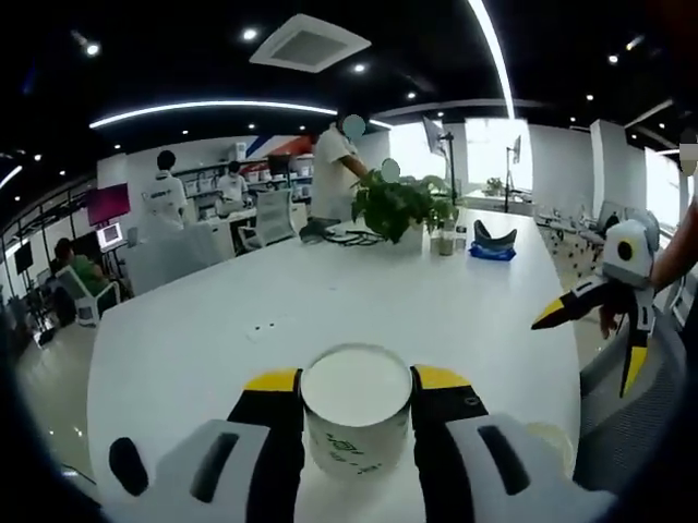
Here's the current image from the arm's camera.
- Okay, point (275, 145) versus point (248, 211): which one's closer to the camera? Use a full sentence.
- Looking at point (275, 145) and point (248, 211), the camera sits closer to point (248, 211).
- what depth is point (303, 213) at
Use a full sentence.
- The scene depth at point (303, 213) is 10.8 ft.
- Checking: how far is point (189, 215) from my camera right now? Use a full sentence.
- The image puts point (189, 215) at a depth of 7.5 ft.
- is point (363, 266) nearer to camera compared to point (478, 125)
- Yes.
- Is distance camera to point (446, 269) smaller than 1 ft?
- No.
